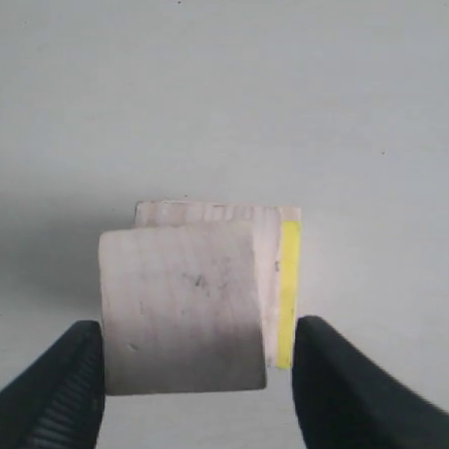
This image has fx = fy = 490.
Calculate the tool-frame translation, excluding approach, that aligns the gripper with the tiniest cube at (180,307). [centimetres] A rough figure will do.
Correction is 0 centimetres to the left and 1 centimetre up.
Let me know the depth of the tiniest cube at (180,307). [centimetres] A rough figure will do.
Looks like 12 centimetres.
